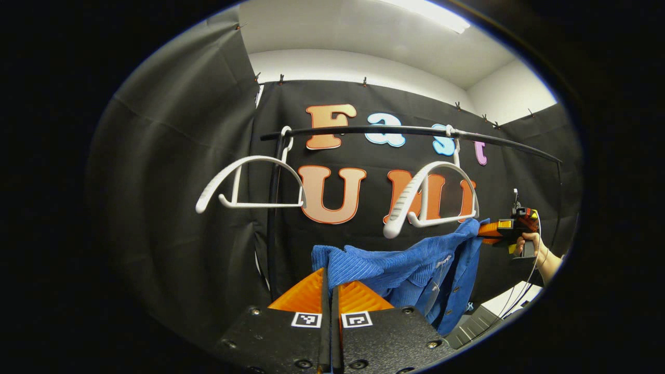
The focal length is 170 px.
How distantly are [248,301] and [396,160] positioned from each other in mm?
1100

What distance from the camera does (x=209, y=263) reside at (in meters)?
0.41

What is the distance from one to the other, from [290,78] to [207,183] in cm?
100.7

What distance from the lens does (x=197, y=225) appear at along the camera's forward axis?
40.2cm

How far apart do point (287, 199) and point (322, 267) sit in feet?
2.26

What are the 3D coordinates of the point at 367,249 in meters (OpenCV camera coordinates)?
(0.174, 0.333, 0.760)

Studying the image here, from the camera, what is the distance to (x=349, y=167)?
78.4 cm

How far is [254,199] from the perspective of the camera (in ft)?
2.44

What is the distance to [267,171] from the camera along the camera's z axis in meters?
0.77

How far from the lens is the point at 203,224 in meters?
0.43

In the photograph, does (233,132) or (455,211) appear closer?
(233,132)

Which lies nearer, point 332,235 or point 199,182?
point 199,182

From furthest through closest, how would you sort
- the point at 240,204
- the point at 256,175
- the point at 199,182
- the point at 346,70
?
the point at 346,70 > the point at 256,175 > the point at 199,182 > the point at 240,204

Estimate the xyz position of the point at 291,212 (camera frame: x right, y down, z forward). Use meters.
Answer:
(-0.198, 0.127, 0.797)

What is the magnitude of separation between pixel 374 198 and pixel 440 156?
492 mm

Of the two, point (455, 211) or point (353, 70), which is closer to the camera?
point (455, 211)

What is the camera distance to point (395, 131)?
27.0 centimetres

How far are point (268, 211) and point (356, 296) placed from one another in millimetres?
252

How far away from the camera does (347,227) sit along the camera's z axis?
770 millimetres

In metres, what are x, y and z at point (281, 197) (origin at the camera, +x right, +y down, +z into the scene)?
(-0.247, 0.042, 0.793)

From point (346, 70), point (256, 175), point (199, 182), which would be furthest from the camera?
point (346, 70)

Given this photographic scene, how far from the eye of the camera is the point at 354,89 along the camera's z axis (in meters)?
0.87

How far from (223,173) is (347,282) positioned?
0.558 feet
